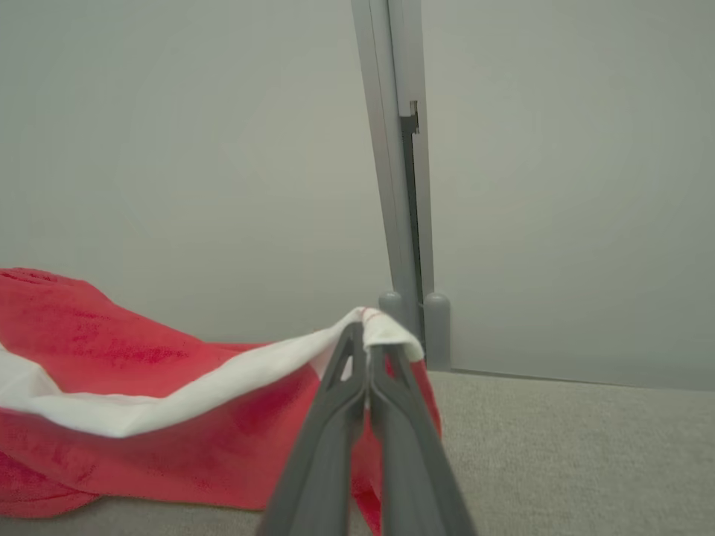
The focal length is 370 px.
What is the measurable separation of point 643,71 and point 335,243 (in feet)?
1.306

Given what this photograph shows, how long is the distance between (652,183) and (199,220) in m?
0.617

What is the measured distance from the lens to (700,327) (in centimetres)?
44.8

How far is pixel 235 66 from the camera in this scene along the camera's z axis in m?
0.473

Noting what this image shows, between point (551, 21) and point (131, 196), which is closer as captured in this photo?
point (551, 21)

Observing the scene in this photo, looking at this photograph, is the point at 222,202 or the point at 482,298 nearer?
the point at 482,298

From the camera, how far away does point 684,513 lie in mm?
171

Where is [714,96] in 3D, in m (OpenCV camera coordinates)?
(0.338, -0.163, 0.341)

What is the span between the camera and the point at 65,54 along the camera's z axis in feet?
1.750

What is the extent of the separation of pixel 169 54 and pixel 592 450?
2.014 feet

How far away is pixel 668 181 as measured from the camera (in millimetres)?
387

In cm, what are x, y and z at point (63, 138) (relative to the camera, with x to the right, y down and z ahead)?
(-48.2, -21.2, 61.0)

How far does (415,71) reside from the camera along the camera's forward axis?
42.0 centimetres

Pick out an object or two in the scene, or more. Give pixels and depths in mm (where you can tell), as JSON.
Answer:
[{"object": "garment", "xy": [109, 371]}, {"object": "grey metal post", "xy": [399, 186], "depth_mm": 489}]

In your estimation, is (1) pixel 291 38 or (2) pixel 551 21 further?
(1) pixel 291 38

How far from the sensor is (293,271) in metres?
0.607

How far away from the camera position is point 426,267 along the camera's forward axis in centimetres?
53.7

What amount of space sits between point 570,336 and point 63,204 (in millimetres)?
897
